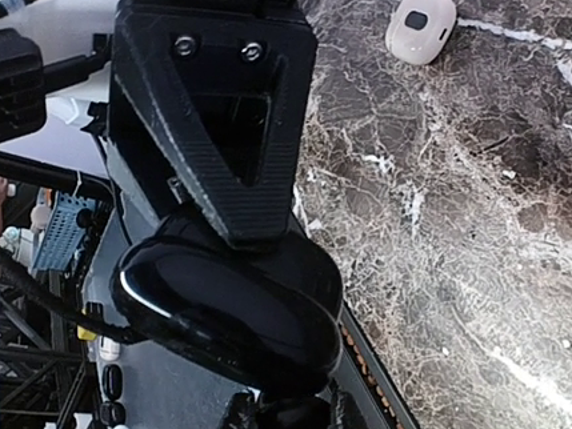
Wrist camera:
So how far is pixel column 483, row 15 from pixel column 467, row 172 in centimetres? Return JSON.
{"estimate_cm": 10.5}
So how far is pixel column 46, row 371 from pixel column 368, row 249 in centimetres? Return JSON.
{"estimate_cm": 359.4}
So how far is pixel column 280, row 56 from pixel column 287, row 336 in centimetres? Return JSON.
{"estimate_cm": 8.8}
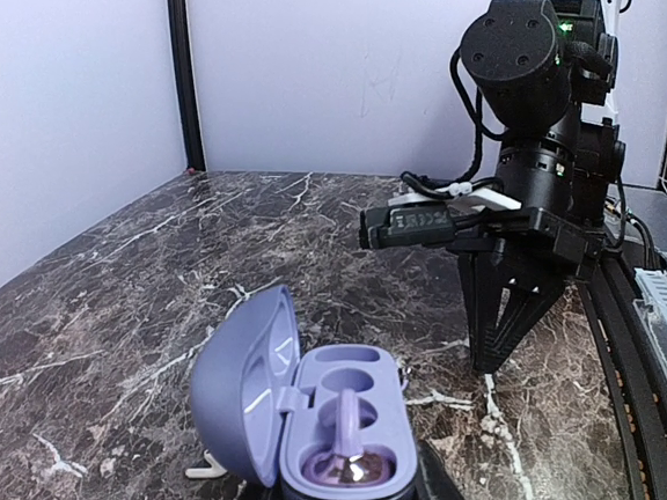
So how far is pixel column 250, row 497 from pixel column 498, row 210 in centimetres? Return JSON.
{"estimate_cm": 20.7}
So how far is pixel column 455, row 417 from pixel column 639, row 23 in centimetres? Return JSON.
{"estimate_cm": 72.2}
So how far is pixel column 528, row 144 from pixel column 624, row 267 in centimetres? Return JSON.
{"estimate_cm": 27.6}
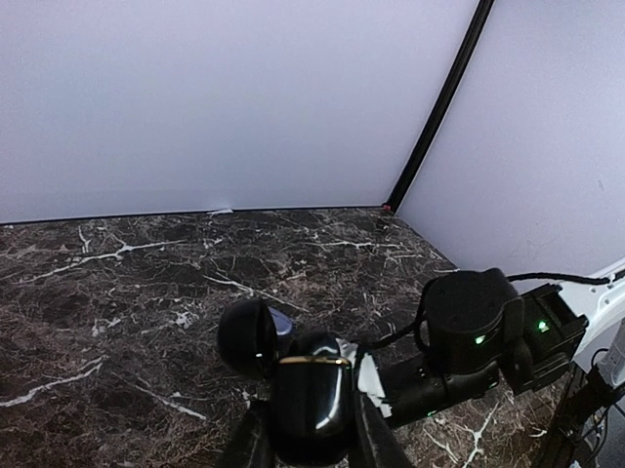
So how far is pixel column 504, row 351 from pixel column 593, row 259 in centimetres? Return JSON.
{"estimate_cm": 65.4}
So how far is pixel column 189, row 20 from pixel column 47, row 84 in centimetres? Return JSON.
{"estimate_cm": 23.9}
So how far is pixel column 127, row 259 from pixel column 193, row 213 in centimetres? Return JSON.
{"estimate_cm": 22.0}
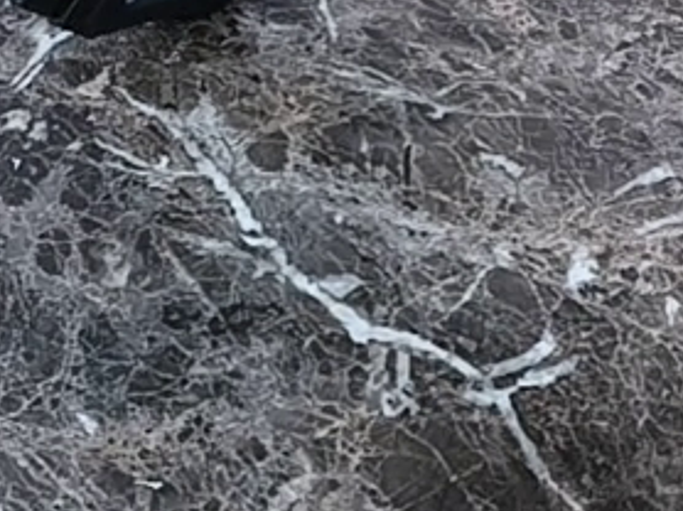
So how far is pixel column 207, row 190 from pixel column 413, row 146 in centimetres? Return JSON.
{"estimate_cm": 7.3}
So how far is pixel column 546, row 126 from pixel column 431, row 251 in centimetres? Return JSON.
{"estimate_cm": 6.3}
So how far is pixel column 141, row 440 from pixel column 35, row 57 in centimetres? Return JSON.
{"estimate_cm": 18.0}
